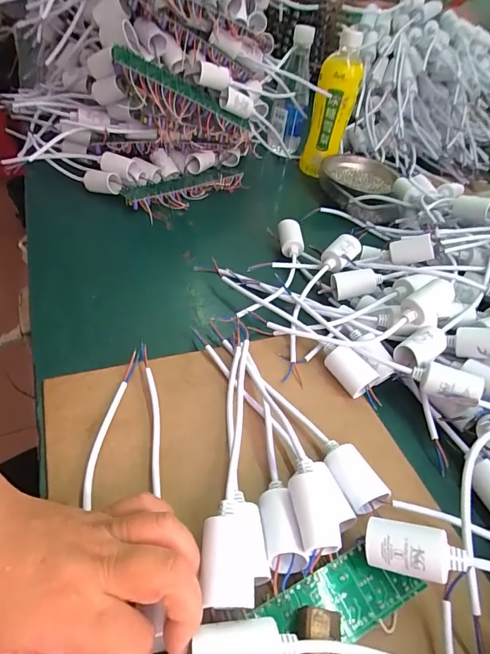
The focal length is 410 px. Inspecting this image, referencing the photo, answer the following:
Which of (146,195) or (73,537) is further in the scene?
(146,195)

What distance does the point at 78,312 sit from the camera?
39.6cm

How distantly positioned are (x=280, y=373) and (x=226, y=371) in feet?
0.163

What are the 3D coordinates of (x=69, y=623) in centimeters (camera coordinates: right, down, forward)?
(-7.6, 12.9, 17.7)

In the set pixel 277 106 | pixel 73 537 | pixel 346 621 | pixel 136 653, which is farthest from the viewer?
pixel 277 106

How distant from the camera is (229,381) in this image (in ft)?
1.156

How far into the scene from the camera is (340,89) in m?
0.584

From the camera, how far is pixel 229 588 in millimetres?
212

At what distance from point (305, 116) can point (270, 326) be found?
0.515 meters

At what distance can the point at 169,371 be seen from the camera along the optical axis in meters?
0.356

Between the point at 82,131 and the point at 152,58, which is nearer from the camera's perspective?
the point at 152,58

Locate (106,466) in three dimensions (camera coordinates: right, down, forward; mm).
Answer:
(-99, 99, 290)

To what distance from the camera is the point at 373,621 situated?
23.6 cm

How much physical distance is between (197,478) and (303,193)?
0.553 meters

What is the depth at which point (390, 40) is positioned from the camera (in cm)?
68.3

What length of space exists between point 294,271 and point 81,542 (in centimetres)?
34.3

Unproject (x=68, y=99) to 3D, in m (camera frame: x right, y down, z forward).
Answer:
(-0.260, -0.334, 0.598)

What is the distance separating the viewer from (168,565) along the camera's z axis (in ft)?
0.634

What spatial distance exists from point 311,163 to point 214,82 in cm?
20.3

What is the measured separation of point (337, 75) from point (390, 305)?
1.250ft

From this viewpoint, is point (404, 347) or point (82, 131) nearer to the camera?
point (404, 347)

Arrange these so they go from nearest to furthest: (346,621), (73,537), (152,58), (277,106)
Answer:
(73,537)
(346,621)
(152,58)
(277,106)

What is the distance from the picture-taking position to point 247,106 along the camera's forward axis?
1.861ft
